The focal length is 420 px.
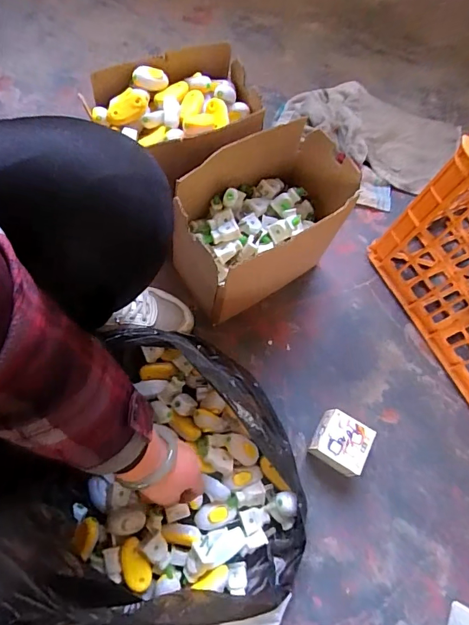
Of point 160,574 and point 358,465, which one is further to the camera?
point 358,465

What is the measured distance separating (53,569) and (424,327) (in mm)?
631

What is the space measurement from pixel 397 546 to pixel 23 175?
26.17 inches

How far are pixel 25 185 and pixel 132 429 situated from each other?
228 mm

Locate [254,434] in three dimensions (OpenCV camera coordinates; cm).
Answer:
(2.5, 16.1, 58.1)

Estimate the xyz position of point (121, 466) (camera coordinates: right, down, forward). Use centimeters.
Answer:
(-10.9, 14.6, 40.7)

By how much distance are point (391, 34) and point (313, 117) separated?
470 mm

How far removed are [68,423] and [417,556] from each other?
0.555 meters

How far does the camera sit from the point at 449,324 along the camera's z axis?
71.8 cm

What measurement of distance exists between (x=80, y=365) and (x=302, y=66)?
921mm

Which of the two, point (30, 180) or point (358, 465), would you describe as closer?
point (30, 180)

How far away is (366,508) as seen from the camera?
0.646 metres

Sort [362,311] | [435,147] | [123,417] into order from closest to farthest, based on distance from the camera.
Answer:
[123,417] < [362,311] < [435,147]

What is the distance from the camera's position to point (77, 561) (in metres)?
0.461

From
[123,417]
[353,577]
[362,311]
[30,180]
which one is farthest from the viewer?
[362,311]

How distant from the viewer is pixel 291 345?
708 millimetres

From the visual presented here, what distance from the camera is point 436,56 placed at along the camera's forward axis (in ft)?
3.164

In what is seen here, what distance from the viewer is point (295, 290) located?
743 millimetres

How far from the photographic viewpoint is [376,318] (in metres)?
0.744

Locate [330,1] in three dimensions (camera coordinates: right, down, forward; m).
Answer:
(0.225, -0.735, 0.980)

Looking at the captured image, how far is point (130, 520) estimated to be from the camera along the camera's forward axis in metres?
0.549

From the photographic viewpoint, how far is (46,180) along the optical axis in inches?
9.70
